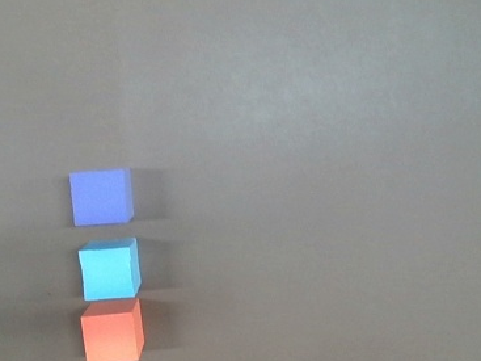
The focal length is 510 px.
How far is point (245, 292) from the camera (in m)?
0.651
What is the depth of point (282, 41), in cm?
59.5
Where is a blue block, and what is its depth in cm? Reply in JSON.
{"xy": [109, 263], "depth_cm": 58.6}
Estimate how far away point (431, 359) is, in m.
0.663
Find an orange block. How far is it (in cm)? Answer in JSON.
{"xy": [113, 322], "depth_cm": 59.8}
